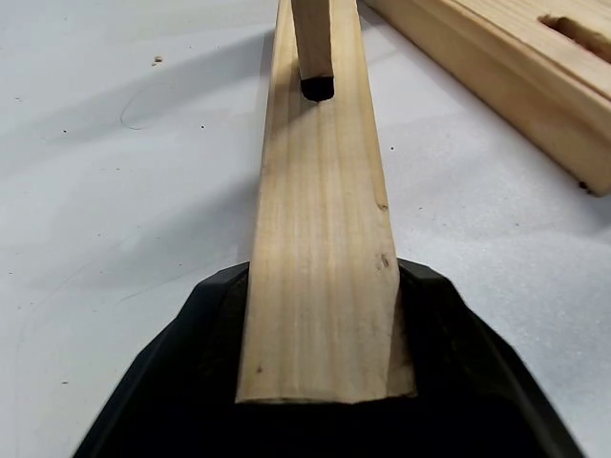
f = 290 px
### I'd like the distance from the camera to pixel (549,343).
80mm

### I'd like the distance from the camera to pixel (561,228).
98mm

### I'd like the distance from the camera to pixel (496,229).
97mm

